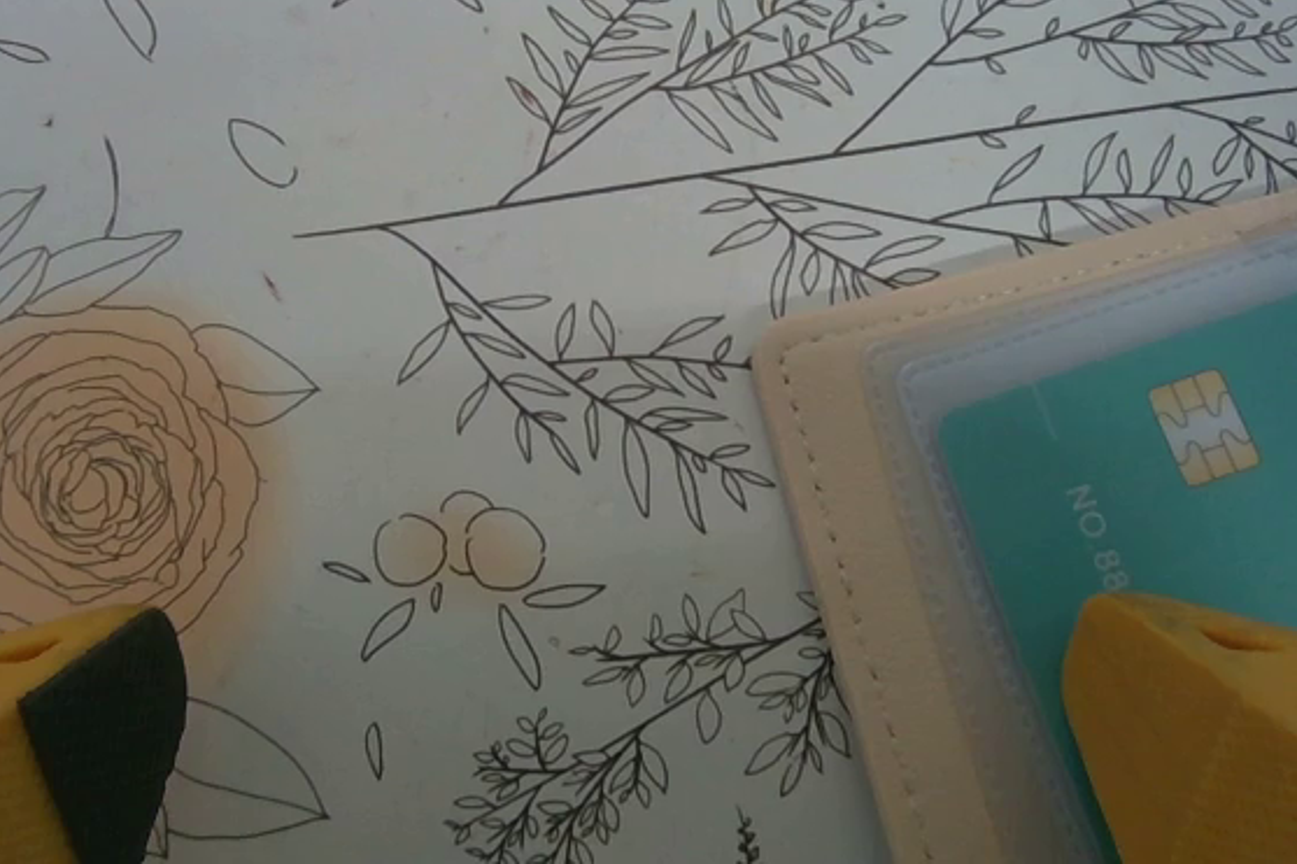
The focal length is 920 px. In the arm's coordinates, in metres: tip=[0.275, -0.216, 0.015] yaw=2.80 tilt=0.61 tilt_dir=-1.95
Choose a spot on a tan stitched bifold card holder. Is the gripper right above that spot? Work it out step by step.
Tan stitched bifold card holder: pixel (967, 795)
Going straight down, the gripper lands at: (619, 631)
Error right in the image ≈ 0.037 m
Error up in the image ≈ -0.019 m
Image right, in the arm's axes = (cos(yaw), sin(yaw)) = (cos(2.80), sin(2.80)) = (-0.942, 0.335)
Image up, in the arm's axes = (-sin(yaw), cos(yaw)) = (-0.335, -0.942)
Move = error right × image right + error up × image up = 0.037 × (-0.942, 0.335) + (-0.019) × (-0.335, -0.942) = (-0.028, 0.030) m
Target = tip + move = (0.275, -0.216) + (-0.028, 0.030) = (0.247, -0.186) m
Distance to move = √((-0.028)² + 0.030²) = 0.041 m
Lined up (within 0.02 m)? 0.041 ≥ 0.02, so no
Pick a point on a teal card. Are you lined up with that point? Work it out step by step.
Teal card: pixel (1184, 466)
Going straight down, the gripper lands at: (619, 631)
Error right in the image ≈ 0.063 m
Error up in the image ≈ 0.017 m
Image right, in the arm's axes = (cos(yaw), sin(yaw)) = (cos(2.80), sin(2.80)) = (-0.942, 0.335)
Image up, in the arm's axes = (-sin(yaw), cos(yaw)) = (-0.335, -0.942)
Move = error right × image right + error up × image up = 0.063 × (-0.942, 0.335) + 0.017 × (-0.335, -0.942) = (-0.065, 0.005) m
Target = tip + move = (0.275, -0.216) + (-0.065, 0.005) = (0.210, -0.211) m
Distance to move = √((-0.065)² + 0.005²) = 0.065 m
Lined up (within 0.02 m)? 0.065 ≥ 0.02, so no
